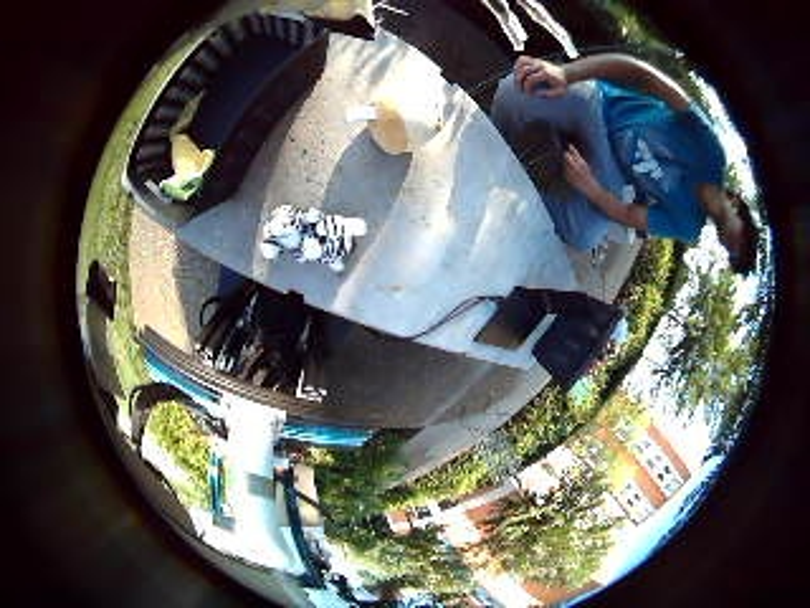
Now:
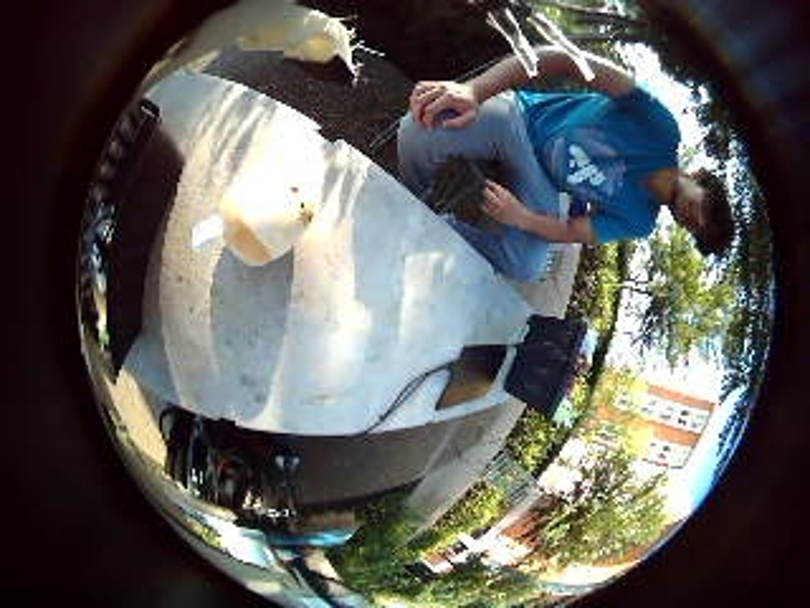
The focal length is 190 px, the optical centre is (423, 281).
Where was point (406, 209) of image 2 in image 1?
[499, 150]
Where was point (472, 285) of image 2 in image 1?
[535, 233]
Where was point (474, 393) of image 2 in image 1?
[507, 343]
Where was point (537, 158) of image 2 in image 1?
[610, 140]
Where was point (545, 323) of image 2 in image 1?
[588, 298]
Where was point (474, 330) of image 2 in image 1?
[527, 276]
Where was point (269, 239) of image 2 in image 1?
[414, 132]
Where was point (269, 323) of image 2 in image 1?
[378, 205]
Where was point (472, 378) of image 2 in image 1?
[510, 325]
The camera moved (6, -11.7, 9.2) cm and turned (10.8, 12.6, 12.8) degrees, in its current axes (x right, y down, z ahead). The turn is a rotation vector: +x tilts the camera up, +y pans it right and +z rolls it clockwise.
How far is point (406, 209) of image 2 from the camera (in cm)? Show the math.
Match in image 1: (499, 150)
Lens distortion: too large to triangulate
Depth ≈ 38.4 cm
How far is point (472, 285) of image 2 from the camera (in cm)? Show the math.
Match in image 1: (535, 233)
Lens distortion: too large to triangulate
Depth ≈ 56.0 cm
